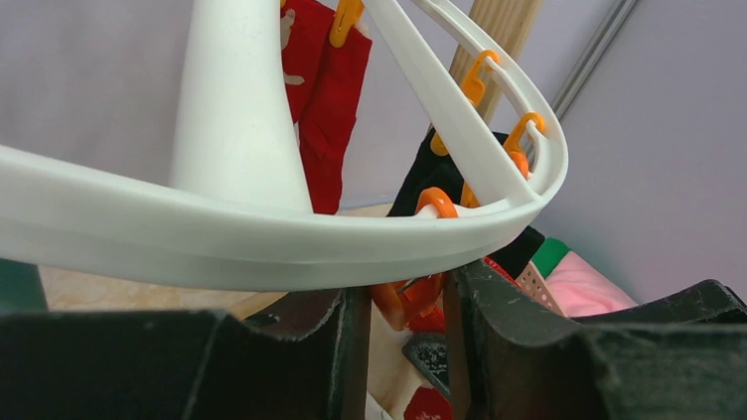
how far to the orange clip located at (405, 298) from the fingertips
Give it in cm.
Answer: 3.1 cm
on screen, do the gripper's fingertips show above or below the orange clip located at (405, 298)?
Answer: above
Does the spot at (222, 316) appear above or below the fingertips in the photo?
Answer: below
